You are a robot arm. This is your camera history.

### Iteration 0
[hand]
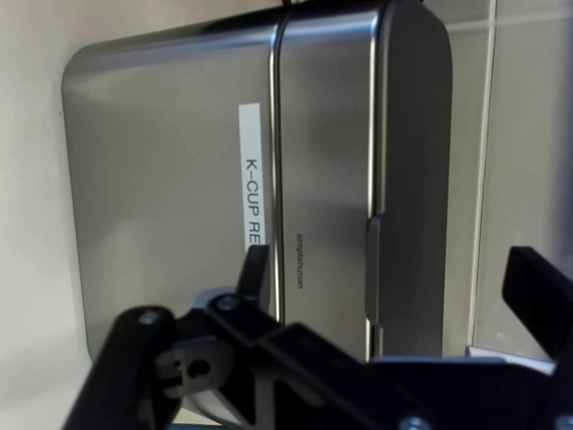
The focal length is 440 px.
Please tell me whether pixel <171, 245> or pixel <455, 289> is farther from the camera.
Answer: pixel <455, 289>
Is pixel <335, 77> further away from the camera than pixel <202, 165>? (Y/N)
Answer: N
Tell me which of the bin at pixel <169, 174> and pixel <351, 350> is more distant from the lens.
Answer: the bin at pixel <169, 174>
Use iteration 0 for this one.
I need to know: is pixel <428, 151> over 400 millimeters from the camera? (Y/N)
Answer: N

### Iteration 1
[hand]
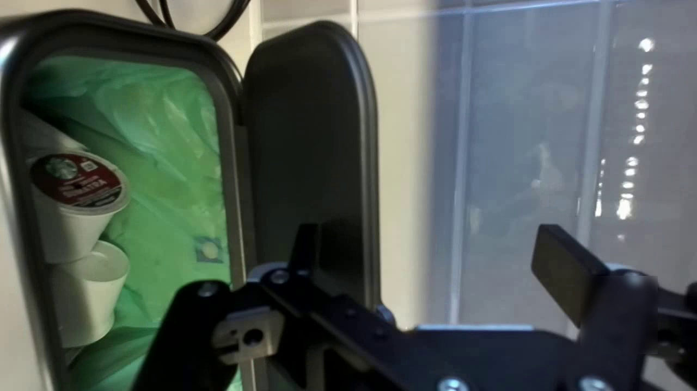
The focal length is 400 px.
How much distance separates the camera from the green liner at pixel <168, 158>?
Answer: 226 millimeters

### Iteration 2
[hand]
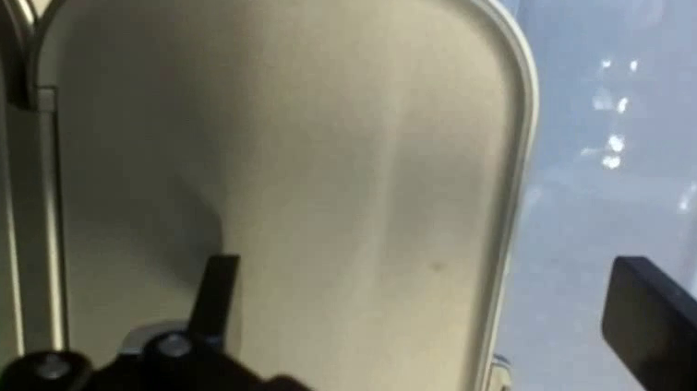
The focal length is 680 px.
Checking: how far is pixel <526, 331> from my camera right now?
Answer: 341 millimeters
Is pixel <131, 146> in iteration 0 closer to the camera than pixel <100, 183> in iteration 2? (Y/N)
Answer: N

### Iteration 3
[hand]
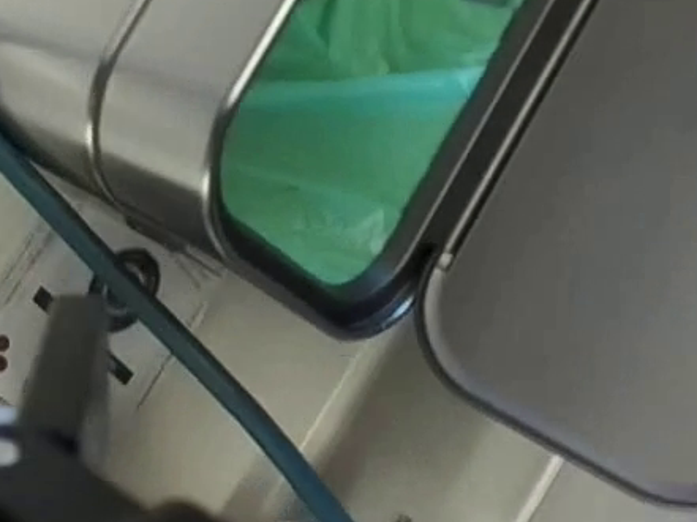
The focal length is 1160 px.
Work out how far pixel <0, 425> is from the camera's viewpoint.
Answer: 116 millimeters
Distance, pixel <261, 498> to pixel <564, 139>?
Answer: 245 millimeters
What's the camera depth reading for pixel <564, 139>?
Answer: 375 millimeters
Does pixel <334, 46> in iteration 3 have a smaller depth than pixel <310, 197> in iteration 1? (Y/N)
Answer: N
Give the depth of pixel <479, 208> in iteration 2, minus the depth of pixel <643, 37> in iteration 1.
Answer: -148 millimeters
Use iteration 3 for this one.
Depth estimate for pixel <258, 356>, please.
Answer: 535 millimeters
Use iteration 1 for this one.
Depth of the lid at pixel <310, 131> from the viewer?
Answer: 166 millimeters
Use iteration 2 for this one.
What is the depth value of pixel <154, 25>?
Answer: 148 millimeters
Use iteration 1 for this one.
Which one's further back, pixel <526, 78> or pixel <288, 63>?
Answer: pixel <526, 78>
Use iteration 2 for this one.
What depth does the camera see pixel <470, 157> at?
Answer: 153 millimeters
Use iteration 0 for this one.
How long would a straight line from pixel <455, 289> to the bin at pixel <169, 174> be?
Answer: 339 millimeters
